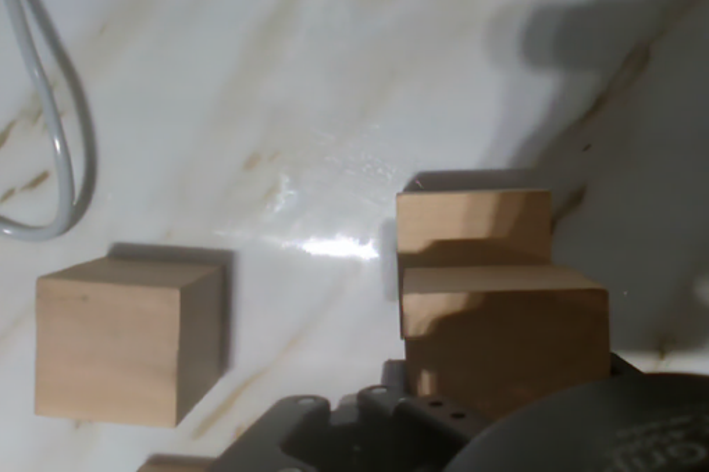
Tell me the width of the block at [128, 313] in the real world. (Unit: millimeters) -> Edge to edge, the block at [128, 313] spans 79 millimeters.
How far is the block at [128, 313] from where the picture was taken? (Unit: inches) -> Measured from the camera, the block at [128, 313] is 10.1 inches away.
